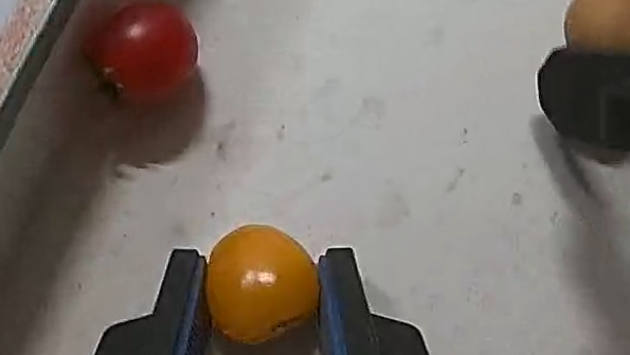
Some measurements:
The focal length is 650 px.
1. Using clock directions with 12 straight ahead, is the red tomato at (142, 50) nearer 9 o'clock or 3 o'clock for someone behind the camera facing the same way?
9 o'clock
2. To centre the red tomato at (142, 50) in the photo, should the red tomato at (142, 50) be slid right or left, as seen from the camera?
right
